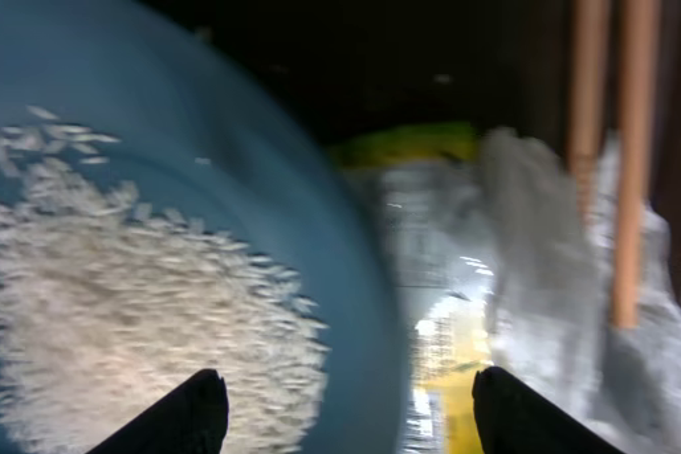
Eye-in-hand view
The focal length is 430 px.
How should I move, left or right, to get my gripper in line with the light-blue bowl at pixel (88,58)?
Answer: left
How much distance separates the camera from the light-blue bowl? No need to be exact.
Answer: 0.12 m
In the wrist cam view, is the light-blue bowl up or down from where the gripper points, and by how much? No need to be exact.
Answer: up 0.06 m
